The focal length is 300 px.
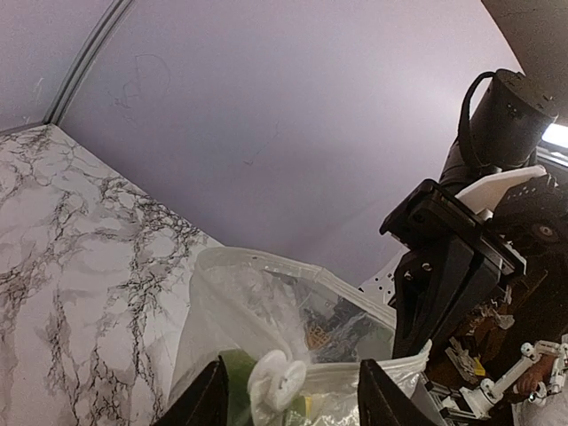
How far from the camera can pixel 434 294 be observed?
0.15 m

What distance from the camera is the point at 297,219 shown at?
722 millimetres

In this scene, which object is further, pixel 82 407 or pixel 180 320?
pixel 180 320

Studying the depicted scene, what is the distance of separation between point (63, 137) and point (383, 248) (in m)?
0.83

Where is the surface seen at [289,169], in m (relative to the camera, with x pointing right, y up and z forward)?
(0.000, 0.111, 0.672)

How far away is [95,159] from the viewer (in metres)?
0.54

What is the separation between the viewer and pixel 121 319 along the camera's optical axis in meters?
0.31

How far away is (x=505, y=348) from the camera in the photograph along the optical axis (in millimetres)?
3039

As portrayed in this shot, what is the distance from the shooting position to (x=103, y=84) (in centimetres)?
52.5

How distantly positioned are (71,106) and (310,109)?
0.55 metres

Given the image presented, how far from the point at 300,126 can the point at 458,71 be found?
1.470ft

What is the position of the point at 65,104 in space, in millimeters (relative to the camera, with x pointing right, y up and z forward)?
(-506, 259, 511)

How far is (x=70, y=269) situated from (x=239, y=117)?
0.45m

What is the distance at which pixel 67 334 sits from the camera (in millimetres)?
235

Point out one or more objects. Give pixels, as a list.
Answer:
- zipper [301,270]

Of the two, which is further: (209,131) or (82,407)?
(209,131)

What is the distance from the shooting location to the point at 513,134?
16.6 centimetres

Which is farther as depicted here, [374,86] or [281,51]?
[374,86]
